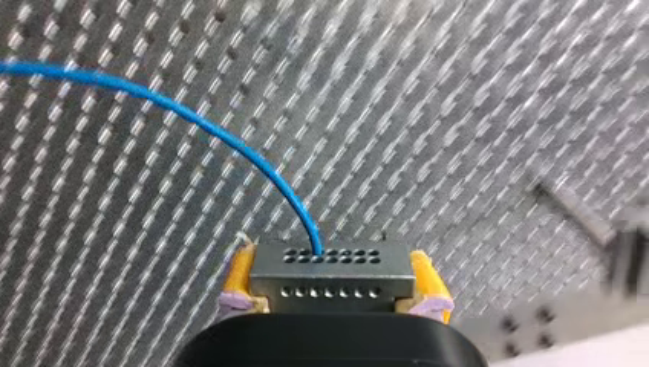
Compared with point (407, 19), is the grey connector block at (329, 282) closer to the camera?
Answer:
Yes
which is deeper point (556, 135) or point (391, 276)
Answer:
Point (556, 135)
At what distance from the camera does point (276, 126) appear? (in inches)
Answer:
11.0 inches
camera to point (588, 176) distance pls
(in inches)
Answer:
12.4 inches
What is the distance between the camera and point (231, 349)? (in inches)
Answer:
3.0 inches
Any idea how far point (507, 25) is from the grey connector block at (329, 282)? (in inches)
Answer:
8.5 inches
